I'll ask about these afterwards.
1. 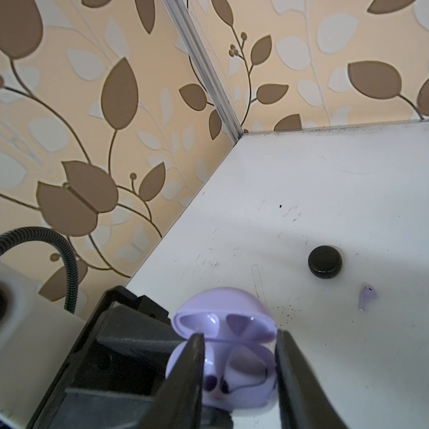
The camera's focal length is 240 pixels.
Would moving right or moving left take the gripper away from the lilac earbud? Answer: left
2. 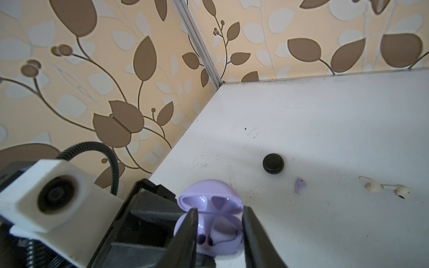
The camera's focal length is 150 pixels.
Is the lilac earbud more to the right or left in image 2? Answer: right
